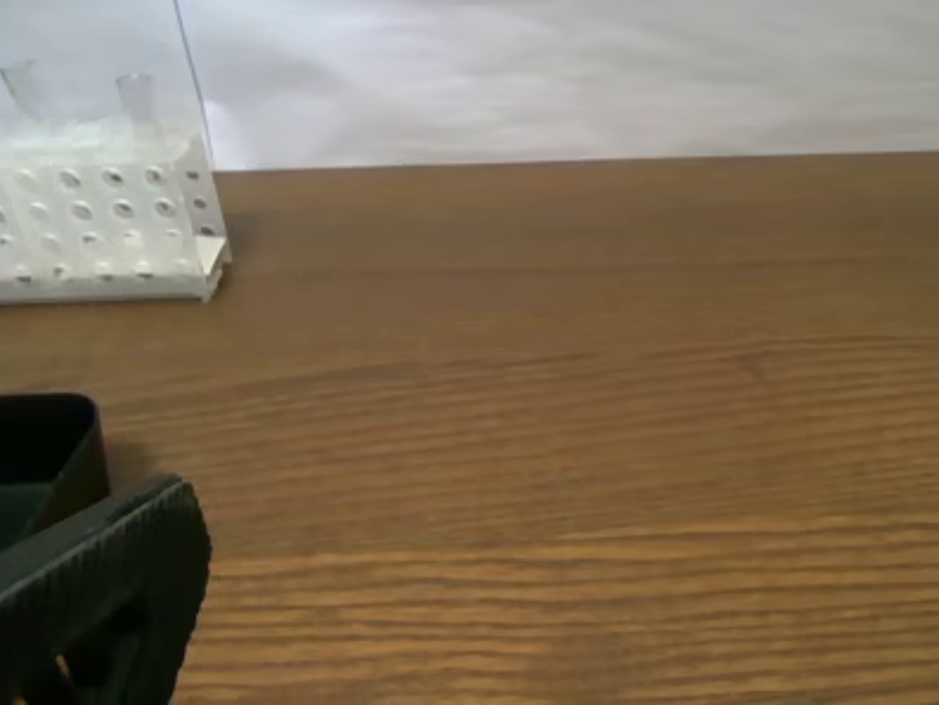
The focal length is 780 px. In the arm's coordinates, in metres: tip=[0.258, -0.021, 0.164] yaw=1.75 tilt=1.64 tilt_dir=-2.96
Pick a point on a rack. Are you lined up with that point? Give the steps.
Rack: at (36, 211)
Spot straight below the gripper: below the picture
Error right in the picture ≈ -0.319 m
Error up in the picture ≈ 0.294 m
Picture right, in the arm's axes = (cos(yaw), sin(yaw)) = (cos(1.75), sin(1.75)) = (-0.178, 0.984)
Picture up, in the arm's axes = (-sin(yaw), cos(yaw)) = (-0.984, -0.178)
Move = error right · picture right + error up · picture up = -0.319 · (-0.178, 0.984) + 0.294 · (-0.984, -0.178) = (-0.233, -0.366) m
Target = tip + move = (0.258, -0.021) + (-0.233, -0.366) = (0.025, -0.387) m
Length of the move = √((-0.233)² + (-0.366)²) = 0.434 m
Lined up (within 0.02 m)? 0.434 ≥ 0.02, so no
